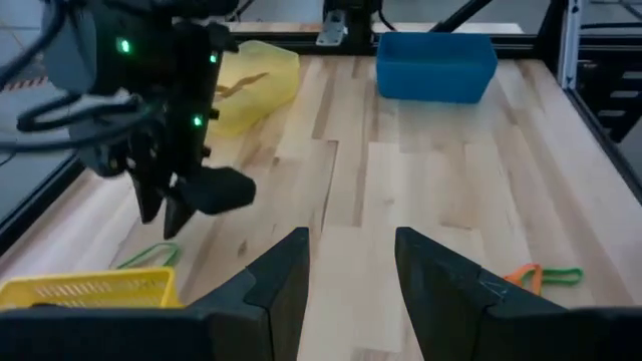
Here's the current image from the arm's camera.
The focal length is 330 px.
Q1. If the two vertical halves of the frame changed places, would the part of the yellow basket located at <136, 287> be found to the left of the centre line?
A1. No

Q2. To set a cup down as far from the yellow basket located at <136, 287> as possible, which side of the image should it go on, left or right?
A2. Right

